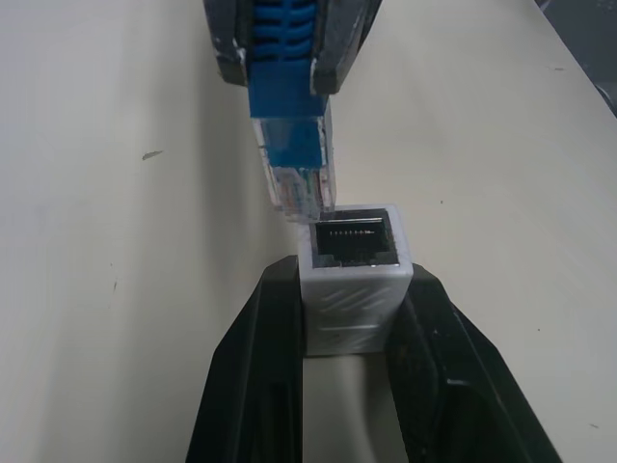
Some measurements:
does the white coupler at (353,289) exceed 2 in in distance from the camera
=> Yes
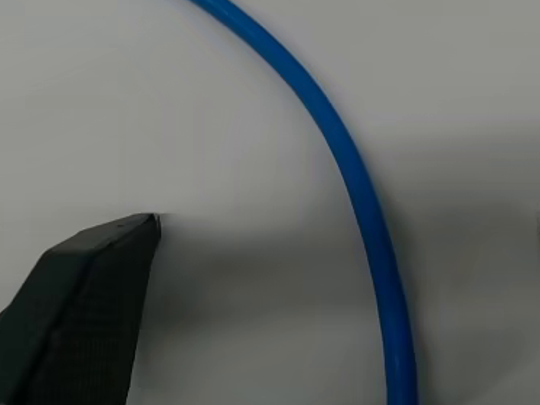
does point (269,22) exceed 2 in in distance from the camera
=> Yes
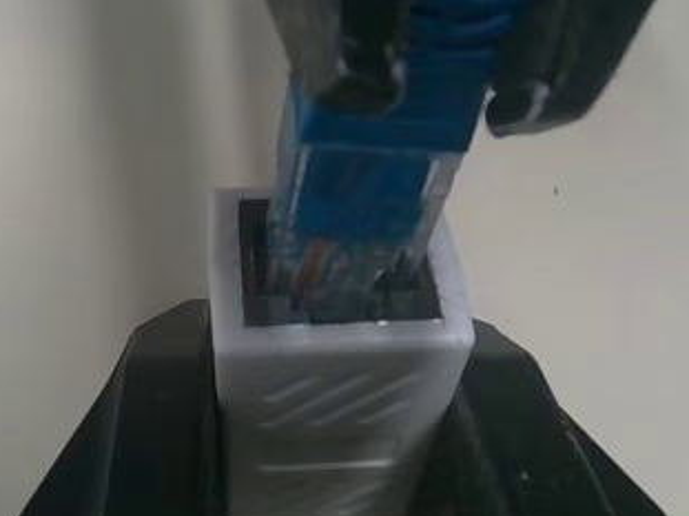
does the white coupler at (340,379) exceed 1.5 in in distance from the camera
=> Yes
